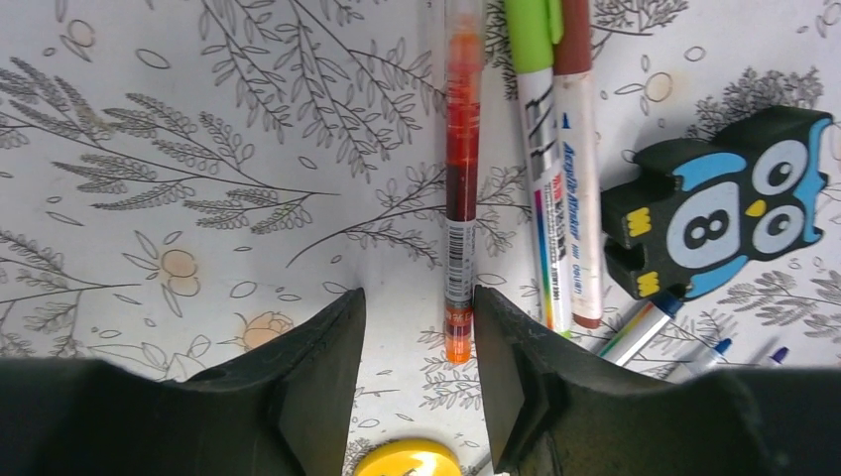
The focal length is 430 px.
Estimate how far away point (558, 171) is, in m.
0.131
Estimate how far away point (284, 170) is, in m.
0.129
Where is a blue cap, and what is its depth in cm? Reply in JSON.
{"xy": [666, 302], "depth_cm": 16.2}
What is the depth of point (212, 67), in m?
0.114
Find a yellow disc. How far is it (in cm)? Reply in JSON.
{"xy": [407, 455], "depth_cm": 18.2}
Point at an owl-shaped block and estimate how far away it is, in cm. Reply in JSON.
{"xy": [713, 212], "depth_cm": 13.5}
